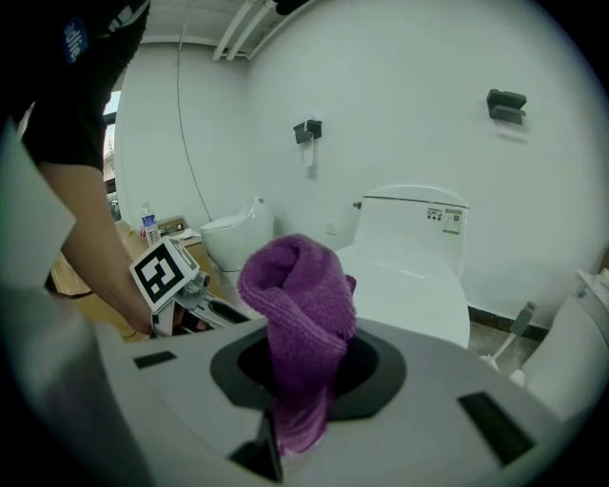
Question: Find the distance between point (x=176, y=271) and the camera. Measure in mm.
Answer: ~130 millimeters

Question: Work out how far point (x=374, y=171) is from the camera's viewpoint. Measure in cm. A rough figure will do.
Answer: ~70 centimeters

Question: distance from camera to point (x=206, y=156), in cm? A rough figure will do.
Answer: ~122 centimeters

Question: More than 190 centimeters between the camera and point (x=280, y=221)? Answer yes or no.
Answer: No

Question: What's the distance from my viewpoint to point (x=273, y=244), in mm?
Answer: ~76 millimeters

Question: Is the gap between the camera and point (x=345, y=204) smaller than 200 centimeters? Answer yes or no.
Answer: Yes

